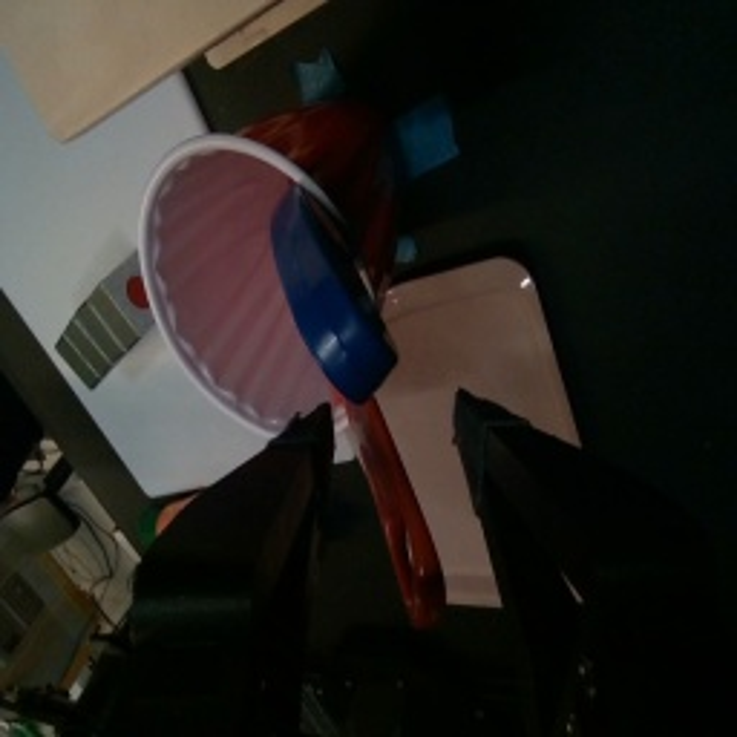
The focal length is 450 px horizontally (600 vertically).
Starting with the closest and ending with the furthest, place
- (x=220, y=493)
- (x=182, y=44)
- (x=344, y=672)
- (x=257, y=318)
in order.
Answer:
(x=220, y=493) < (x=182, y=44) < (x=257, y=318) < (x=344, y=672)

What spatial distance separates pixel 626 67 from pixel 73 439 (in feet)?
1.698

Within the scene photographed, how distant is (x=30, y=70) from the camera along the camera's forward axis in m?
0.153

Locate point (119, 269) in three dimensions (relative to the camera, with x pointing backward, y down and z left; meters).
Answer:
(-0.299, -0.050, 0.169)

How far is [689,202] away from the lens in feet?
0.647

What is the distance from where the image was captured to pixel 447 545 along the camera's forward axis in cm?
35.4

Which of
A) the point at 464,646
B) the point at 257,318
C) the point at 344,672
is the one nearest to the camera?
the point at 257,318

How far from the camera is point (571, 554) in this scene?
0.078 m

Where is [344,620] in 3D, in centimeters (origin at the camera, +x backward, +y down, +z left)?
(-45.8, 19.2, 2.8)

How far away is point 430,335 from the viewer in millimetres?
269

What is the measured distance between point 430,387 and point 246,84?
168 millimetres

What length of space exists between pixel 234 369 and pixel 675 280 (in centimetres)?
21.1

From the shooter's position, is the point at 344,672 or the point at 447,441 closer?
the point at 447,441

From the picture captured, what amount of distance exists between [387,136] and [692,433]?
205mm

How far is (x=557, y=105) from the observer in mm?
196

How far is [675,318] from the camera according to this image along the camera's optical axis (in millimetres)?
221

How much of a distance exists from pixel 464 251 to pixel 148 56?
159 mm

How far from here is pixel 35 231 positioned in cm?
33.5

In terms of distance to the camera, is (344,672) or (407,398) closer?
(407,398)

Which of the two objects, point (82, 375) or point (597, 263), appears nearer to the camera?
point (597, 263)

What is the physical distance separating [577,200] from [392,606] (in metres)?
0.315

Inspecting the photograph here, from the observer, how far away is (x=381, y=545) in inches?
14.94

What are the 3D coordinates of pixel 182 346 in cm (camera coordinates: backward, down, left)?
(-19.6, -0.7, 8.2)
